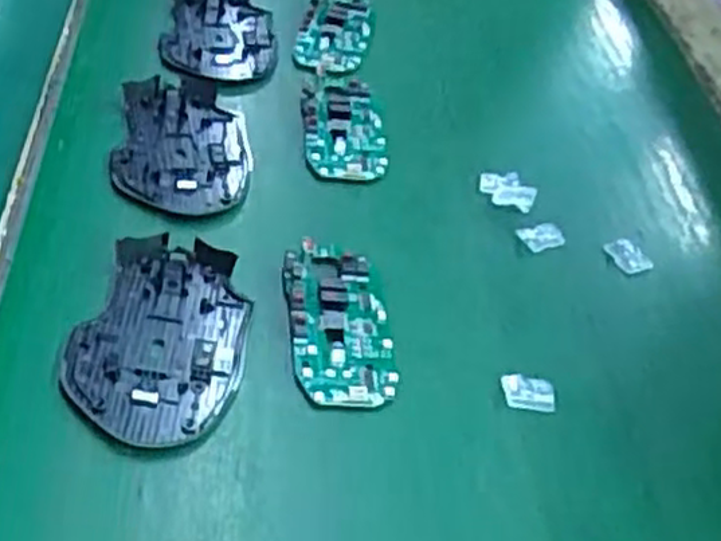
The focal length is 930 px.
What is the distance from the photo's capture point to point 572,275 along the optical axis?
1.589 feet

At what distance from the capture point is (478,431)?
40.4cm

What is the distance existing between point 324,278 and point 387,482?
107mm

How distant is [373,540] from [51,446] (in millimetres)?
133

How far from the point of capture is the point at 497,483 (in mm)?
389

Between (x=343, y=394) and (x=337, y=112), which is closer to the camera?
(x=343, y=394)

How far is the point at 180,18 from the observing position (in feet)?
1.868

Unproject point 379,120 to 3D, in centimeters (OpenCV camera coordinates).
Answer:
(0.9, -8.4, 53.7)

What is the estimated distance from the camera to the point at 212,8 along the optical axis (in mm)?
580

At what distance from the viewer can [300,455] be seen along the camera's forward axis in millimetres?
376

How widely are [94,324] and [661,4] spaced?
1.513ft

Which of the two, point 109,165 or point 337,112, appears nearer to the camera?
point 109,165

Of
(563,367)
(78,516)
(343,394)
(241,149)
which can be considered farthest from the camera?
(241,149)

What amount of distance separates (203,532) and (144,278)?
130 millimetres

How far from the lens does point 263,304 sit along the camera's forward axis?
425 millimetres

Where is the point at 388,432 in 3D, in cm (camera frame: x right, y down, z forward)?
(1.1, 6.7, 39.2)

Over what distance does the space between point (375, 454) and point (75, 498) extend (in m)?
0.122

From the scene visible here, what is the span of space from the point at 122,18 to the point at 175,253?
207mm

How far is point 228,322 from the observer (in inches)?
16.34

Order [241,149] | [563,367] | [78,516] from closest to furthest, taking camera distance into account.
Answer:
1. [78,516]
2. [563,367]
3. [241,149]

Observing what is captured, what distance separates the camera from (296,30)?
22.89 inches

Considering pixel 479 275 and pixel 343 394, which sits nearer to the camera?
pixel 343 394

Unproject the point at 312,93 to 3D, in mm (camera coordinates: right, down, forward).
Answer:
(-29, -101, 539)
